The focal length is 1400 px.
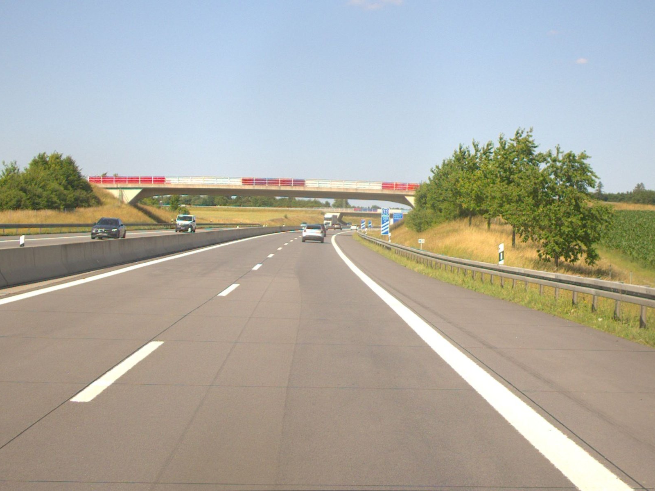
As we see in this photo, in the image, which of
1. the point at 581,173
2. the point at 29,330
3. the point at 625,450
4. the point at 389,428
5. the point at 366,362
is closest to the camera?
the point at 625,450

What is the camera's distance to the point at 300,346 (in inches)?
698

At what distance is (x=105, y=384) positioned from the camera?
1305 cm

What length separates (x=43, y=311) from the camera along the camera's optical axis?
22507 millimetres

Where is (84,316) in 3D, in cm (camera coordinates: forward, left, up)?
(2177, 378, -109)

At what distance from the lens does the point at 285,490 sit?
8001 millimetres

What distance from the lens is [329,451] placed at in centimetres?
947

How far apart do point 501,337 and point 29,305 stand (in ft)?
28.3

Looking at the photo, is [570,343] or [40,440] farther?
[570,343]

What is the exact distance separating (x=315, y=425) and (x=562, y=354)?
285 inches

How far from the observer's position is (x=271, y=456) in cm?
920

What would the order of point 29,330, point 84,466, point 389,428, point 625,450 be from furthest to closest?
1. point 29,330
2. point 389,428
3. point 625,450
4. point 84,466

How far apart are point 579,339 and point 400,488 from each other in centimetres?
1215

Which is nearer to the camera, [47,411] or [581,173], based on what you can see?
[47,411]

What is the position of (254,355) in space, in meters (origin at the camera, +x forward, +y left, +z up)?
(16.15, 0.84, -1.25)

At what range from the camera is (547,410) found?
1175cm

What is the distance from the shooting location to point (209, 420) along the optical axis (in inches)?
424

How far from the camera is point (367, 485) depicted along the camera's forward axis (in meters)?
8.22

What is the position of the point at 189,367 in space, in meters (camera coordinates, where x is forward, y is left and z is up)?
(14.63, 1.44, -1.26)

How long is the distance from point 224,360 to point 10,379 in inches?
111

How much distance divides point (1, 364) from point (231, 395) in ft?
10.7

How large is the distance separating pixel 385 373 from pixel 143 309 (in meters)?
9.80

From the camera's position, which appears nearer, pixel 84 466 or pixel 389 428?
pixel 84 466
